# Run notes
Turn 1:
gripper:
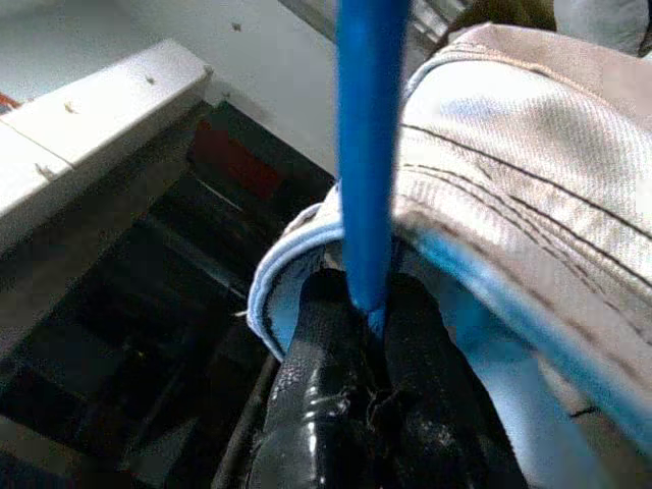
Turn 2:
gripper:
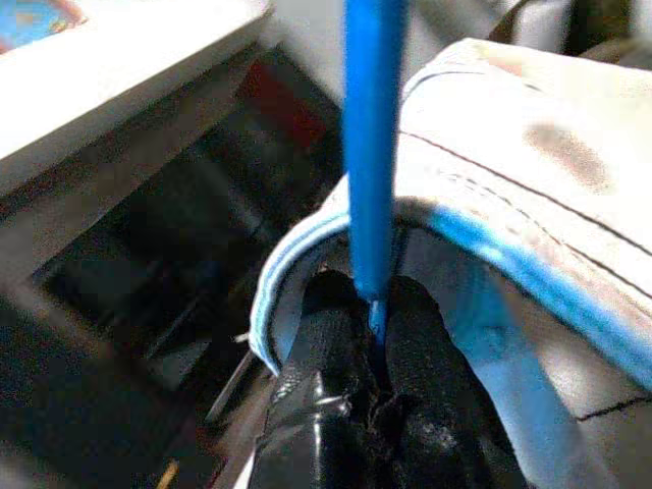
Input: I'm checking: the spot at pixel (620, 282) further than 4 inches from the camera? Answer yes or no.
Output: No.
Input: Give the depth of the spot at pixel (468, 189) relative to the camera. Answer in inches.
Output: 2.8 inches.
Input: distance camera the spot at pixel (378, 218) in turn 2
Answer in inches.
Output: 2.5 inches.
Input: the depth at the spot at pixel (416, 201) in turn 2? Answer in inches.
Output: 2.8 inches.
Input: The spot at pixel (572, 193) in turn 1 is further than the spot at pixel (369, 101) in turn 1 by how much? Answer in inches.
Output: 1.1 inches.
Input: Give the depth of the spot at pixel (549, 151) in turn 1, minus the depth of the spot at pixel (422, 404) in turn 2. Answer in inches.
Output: 1.7 inches.
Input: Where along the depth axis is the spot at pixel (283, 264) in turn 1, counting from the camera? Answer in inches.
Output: 3.5 inches.
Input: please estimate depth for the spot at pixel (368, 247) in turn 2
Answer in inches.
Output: 2.7 inches.
